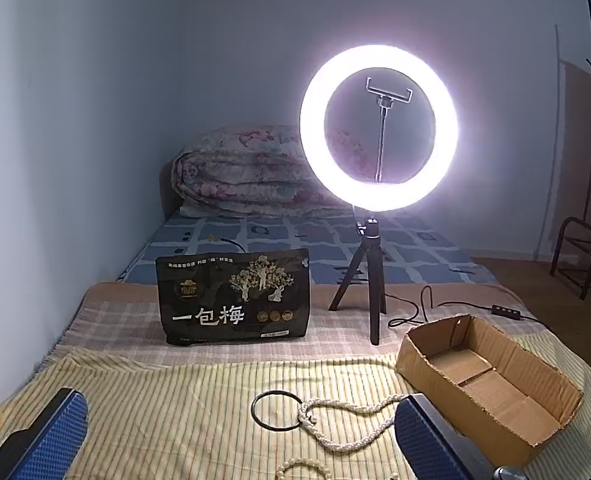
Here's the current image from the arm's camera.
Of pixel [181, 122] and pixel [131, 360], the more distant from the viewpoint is pixel [181, 122].
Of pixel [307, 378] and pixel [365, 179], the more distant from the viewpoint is pixel [365, 179].
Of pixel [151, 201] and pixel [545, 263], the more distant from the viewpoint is pixel [545, 263].
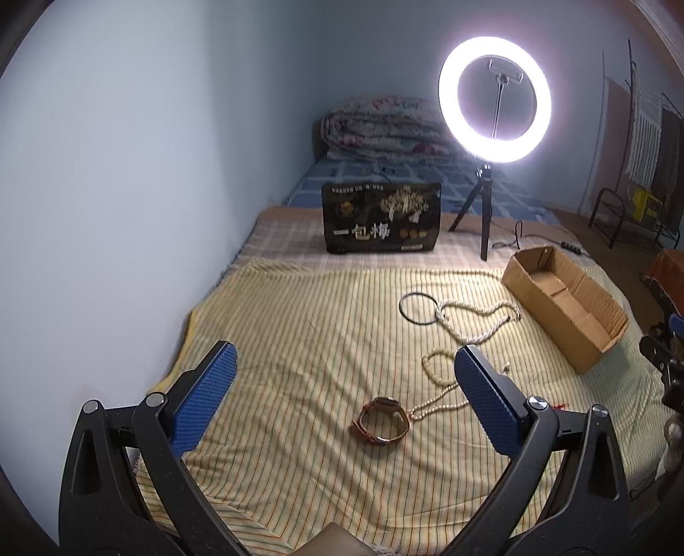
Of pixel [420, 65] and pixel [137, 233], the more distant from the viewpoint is pixel [420, 65].
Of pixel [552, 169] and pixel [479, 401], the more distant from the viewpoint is pixel [552, 169].
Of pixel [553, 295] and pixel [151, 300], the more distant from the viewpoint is pixel [553, 295].
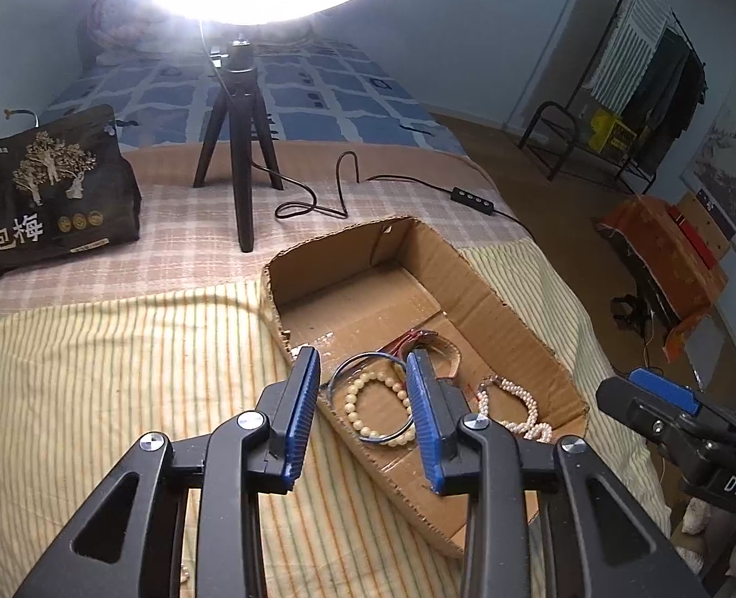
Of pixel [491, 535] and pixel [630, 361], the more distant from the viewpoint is pixel [630, 361].
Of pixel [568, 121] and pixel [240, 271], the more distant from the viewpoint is pixel [568, 121].
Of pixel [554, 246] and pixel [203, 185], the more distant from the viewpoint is pixel [554, 246].
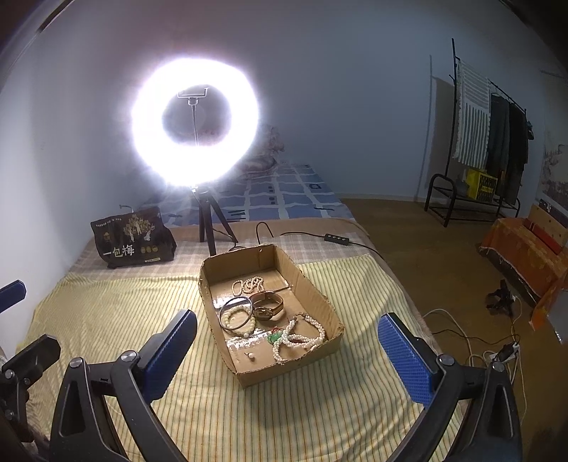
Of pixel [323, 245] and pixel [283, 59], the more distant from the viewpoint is pixel [283, 59].
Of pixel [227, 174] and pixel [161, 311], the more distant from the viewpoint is pixel [227, 174].
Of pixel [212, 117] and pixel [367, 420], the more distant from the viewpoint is pixel [212, 117].
